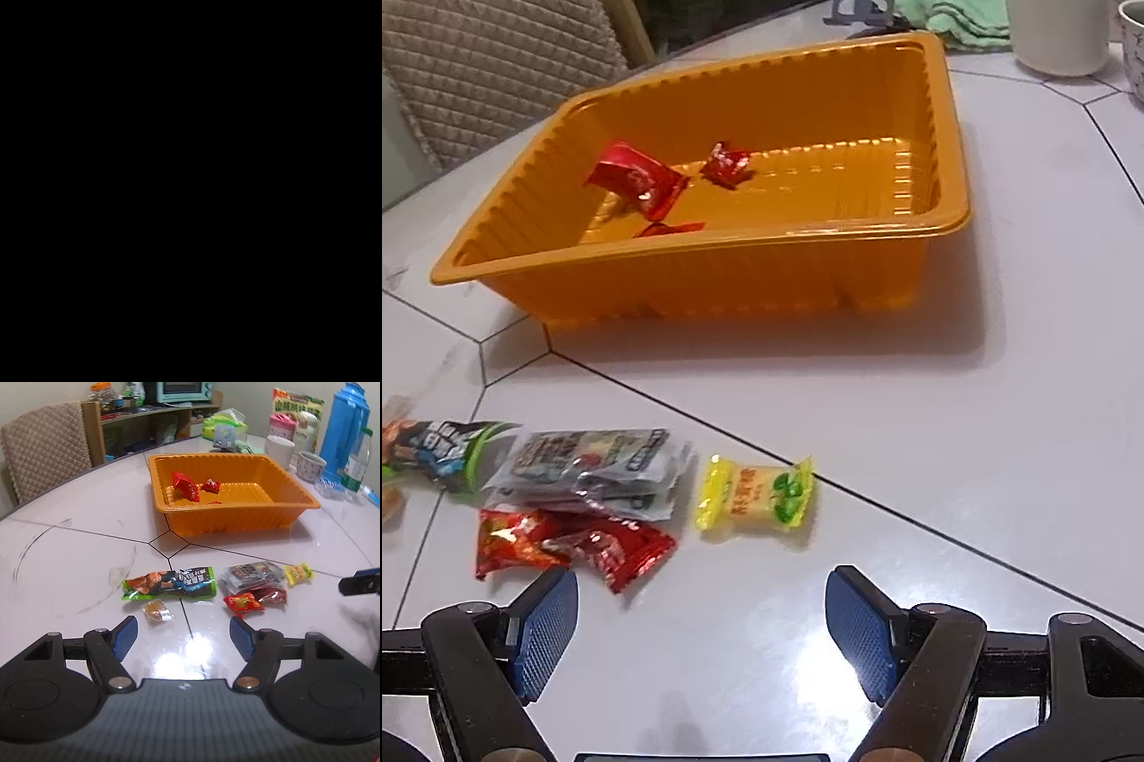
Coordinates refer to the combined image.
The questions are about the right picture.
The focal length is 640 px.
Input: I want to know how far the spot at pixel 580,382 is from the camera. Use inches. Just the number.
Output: 13.1
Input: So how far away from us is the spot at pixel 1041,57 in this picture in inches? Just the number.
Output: 16.4
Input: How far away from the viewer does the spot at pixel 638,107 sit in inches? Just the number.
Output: 17.0
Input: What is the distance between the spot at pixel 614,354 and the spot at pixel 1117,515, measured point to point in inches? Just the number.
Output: 10.1
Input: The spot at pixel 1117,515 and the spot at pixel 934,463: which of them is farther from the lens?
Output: spot at pixel 934,463
